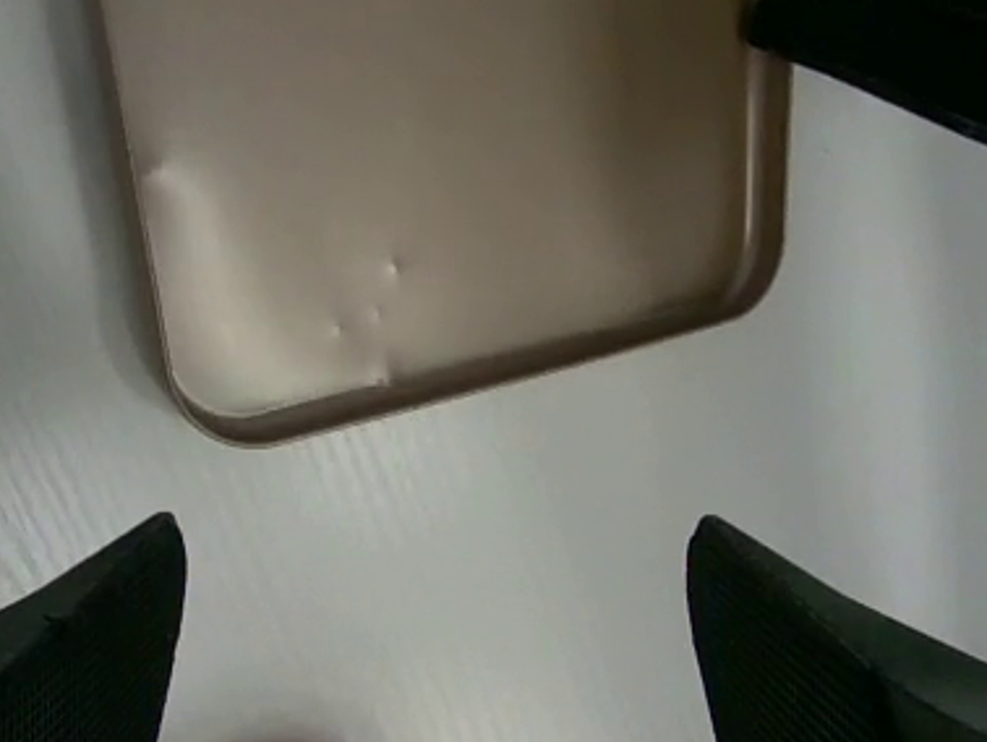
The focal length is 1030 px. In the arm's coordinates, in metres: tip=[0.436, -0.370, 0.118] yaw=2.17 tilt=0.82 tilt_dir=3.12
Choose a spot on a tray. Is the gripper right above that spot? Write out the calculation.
Tray: at (450, 111)
Spot straight below the gripper: (208, 411)
Gap right in the image: about 0.063 m
Gap up in the image: about 0.065 m
Image right, in the arm's axes = (cos(yaw), sin(yaw)) = (cos(2.17), sin(2.17)) = (-0.564, 0.826)
Image up, in the arm's axes = (-sin(yaw), cos(yaw)) = (-0.826, -0.564)
Move = gap right * image right + gap up * image up = 0.063 * (-0.564, 0.826) + 0.065 * (-0.826, -0.564) = (-0.089, 0.015) m
Target = tip + move = (0.436, -0.370) + (-0.089, 0.015) = (0.347, -0.355) m
Distance to move = sqrt((-0.089)^2 + 0.015^2) = 0.090 m
Lined up (within 0.02 m)? 0.090 >= 0.02, so no
